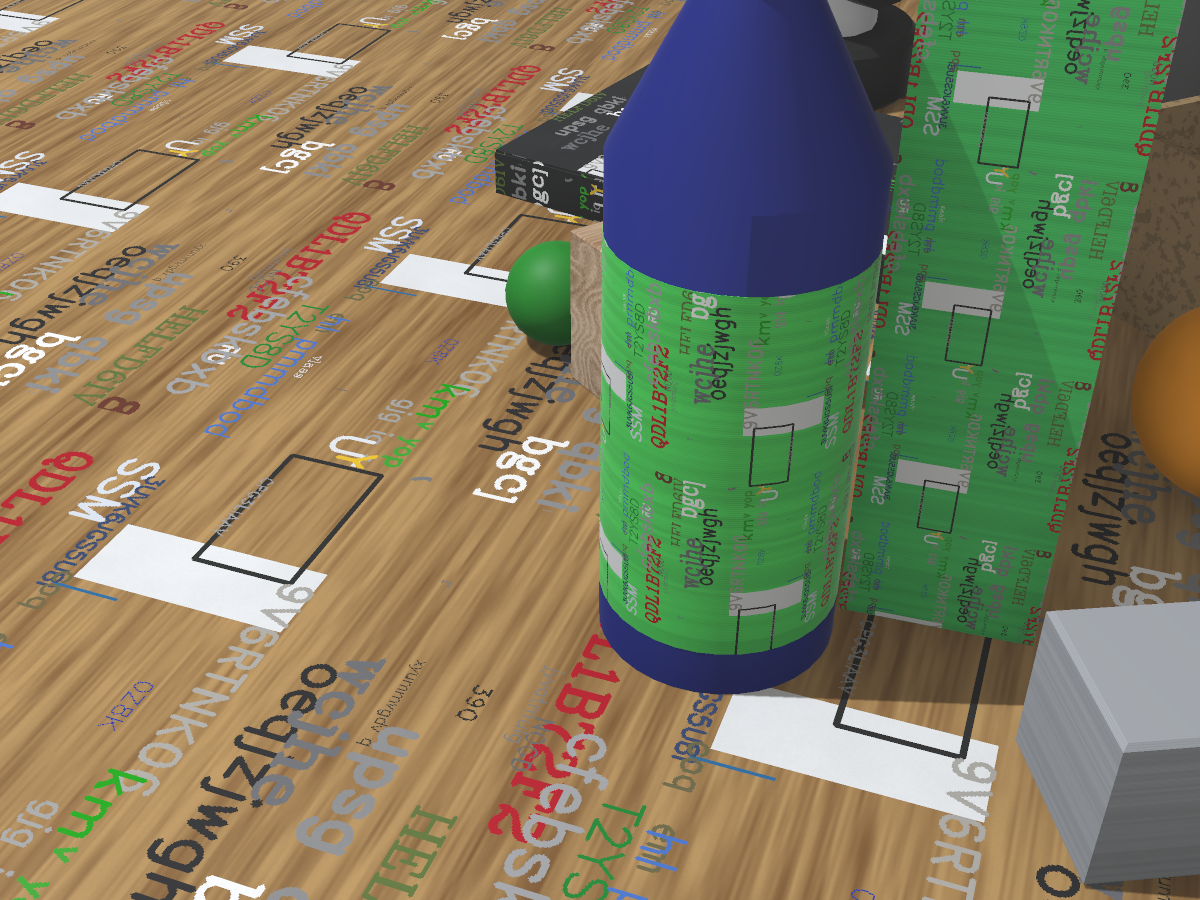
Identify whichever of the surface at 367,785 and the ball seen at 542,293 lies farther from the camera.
the ball seen at 542,293
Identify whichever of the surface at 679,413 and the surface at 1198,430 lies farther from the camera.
the surface at 1198,430
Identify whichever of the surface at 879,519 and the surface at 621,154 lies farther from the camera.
the surface at 879,519
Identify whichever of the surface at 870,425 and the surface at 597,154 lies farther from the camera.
the surface at 597,154
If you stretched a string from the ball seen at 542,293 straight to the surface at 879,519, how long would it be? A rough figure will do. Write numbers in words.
one hundred seventy-seven millimetres
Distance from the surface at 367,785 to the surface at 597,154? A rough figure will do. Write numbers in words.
three hundred sixty-five millimetres
